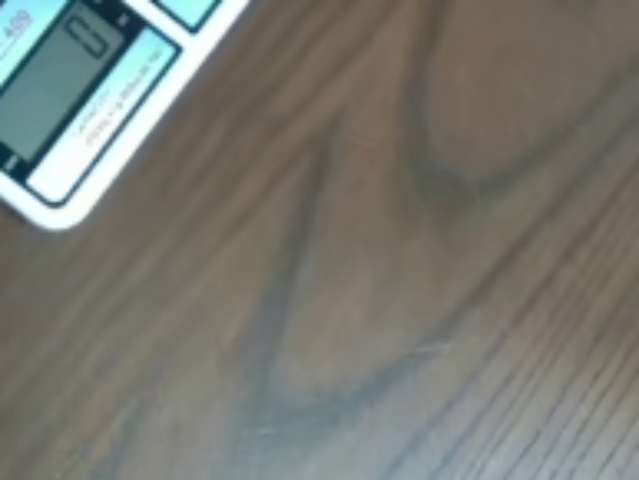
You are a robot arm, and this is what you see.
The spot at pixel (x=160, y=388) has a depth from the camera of 13.5in.
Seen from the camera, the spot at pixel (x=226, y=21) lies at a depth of 14.1in.
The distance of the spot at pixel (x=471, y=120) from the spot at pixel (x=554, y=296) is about 2.6in.
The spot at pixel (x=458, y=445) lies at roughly 14.5in from the camera.
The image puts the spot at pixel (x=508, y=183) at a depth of 15.3in.
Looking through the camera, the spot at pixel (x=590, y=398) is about 15.1in away.
